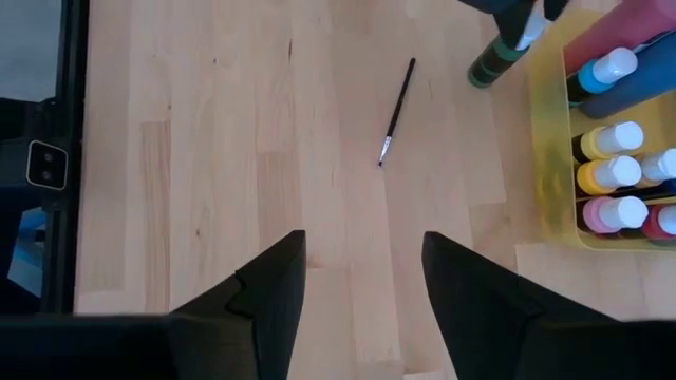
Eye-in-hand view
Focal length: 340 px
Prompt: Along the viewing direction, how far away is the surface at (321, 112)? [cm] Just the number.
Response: 39.5

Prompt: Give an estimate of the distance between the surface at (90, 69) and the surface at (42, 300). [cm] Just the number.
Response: 25.3

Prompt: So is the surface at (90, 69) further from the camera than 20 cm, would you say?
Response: yes

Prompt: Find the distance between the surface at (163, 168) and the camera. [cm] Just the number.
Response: 37.4

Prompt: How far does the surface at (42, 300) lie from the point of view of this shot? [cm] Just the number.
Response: 34.2

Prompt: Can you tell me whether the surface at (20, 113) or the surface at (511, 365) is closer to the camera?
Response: surface at (511, 365)

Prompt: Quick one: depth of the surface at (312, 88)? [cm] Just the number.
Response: 39.9

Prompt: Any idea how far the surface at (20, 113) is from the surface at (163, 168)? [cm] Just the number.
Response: 13.8

